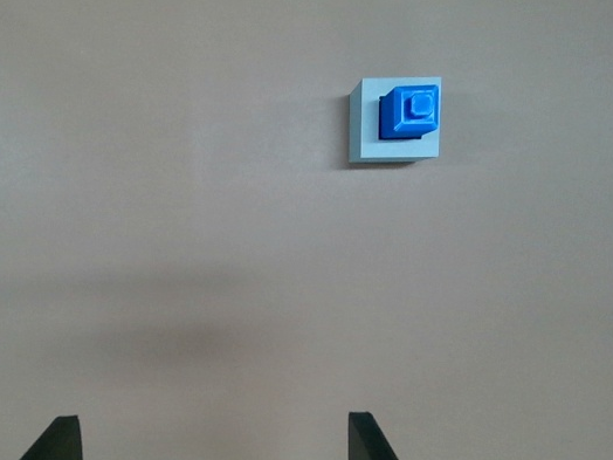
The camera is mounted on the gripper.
The small bright-blue block at (410, 115) — how far ahead of the fingertips along the approach axis? Give it in centimeters. A rough figure will do. Tell me briefly.

About 33 centimeters along the axis.

how far sideways is the small bright-blue block at (410, 115) from the tool tip
Give it in centimeters. A rough figure will do. Reply in plain English.

18 centimeters right to line up with the small bright-blue block at (410, 115).

To point directly at the small bright-blue block at (410, 115), which way does the arm need to shift in the wrist camera view, upward or downward? Answer in a sentence.

Move up in the image.

